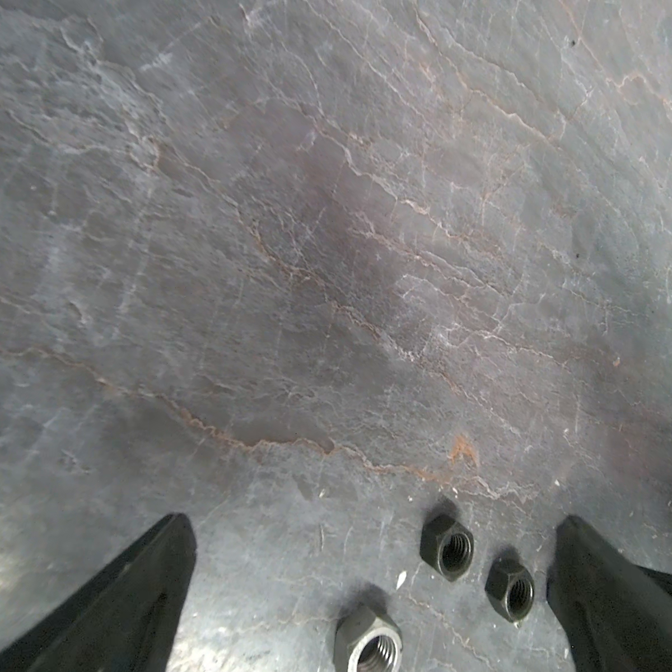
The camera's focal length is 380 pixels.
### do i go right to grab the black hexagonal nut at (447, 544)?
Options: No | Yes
Yes

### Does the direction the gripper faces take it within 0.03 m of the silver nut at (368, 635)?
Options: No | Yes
No

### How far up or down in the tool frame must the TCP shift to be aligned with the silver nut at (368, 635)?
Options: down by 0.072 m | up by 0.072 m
down by 0.072 m

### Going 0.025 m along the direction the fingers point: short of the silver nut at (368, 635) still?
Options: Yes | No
No

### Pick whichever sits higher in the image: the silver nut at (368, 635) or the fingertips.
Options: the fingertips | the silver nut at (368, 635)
the fingertips

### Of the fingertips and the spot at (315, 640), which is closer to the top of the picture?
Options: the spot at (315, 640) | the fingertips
the fingertips

